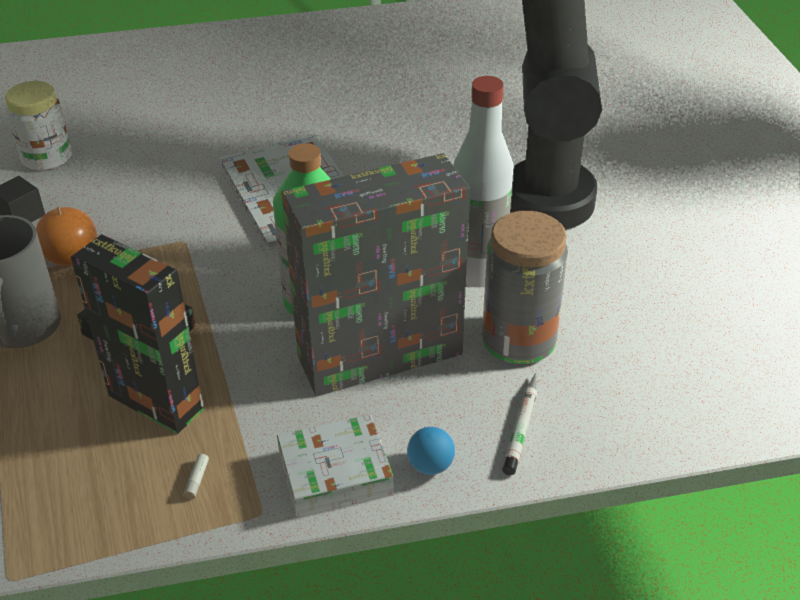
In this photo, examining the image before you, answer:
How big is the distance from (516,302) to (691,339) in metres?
0.208

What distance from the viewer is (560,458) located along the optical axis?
3.247 ft

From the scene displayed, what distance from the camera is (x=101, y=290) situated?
36.80 inches

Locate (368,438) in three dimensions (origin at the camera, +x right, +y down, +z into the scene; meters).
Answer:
(-0.028, 0.124, 0.973)

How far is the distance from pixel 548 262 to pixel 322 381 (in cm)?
24.1

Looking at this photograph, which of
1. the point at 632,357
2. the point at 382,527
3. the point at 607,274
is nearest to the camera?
the point at 382,527

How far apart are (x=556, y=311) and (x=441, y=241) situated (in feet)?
0.476

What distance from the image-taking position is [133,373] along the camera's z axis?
3.252 ft

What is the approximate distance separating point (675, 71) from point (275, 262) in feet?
2.136

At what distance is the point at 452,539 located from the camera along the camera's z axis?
1769 millimetres

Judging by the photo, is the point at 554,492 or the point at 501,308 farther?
the point at 501,308

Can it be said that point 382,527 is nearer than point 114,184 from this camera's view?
Yes

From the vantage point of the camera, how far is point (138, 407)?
102.6cm

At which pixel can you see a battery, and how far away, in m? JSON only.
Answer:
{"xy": [196, 476], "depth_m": 0.964}

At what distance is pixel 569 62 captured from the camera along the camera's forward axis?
1.112m

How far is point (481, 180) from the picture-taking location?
1.071m

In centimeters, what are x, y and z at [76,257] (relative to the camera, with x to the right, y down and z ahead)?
(-27.6, -3.6, 92.9)

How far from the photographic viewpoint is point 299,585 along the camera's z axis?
5.602ft

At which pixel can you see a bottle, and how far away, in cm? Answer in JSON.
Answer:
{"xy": [484, 172], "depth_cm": 106.7}
